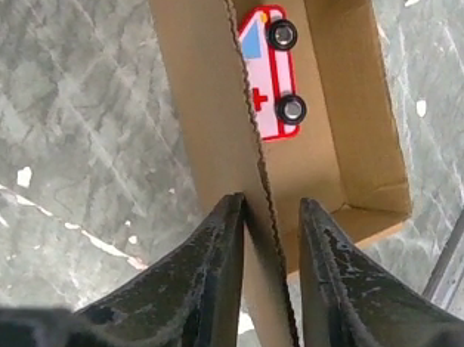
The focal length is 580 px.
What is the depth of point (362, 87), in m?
0.32
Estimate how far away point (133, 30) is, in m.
0.28
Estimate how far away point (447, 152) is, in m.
0.40
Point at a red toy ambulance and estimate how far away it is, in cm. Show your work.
Pixel: (266, 34)
Opposite edges: (262, 6), (288, 136)
Size in pixels = sqrt((288 - 262)^2 + (136 - 6)^2) = 133 px
Actual size ≈ 6.9 cm
Depth = focal length * actual size / size in pixels = 580 * 6.9 / 133 = 30.1 cm
